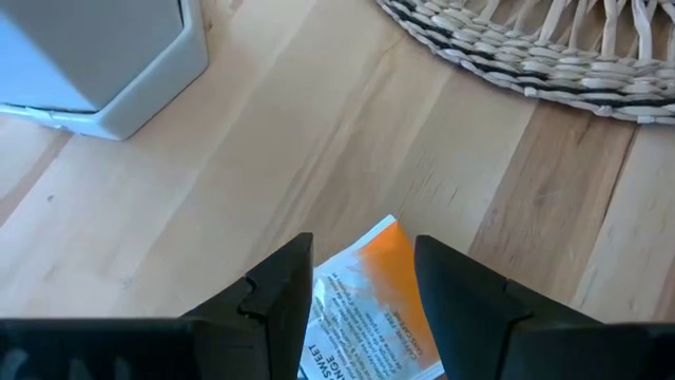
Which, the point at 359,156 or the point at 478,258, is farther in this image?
the point at 359,156

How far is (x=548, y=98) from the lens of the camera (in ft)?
0.522

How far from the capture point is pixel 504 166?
0.156 meters

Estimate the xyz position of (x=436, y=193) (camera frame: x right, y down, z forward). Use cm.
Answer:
(4.4, 0.0, 15.7)

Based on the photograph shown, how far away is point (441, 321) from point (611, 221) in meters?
0.107

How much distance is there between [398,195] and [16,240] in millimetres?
202

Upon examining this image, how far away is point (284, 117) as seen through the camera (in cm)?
18.0

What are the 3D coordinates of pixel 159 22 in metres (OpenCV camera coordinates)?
(-0.087, -0.083, 0.164)

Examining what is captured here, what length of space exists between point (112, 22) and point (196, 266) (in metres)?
0.114

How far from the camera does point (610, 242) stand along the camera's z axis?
141 millimetres

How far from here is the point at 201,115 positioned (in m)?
0.188

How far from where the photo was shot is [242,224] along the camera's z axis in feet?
0.544

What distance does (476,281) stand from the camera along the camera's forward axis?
7.4cm

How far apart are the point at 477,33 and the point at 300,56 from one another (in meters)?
0.094

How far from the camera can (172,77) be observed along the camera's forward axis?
18.2cm

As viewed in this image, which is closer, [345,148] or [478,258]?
[478,258]
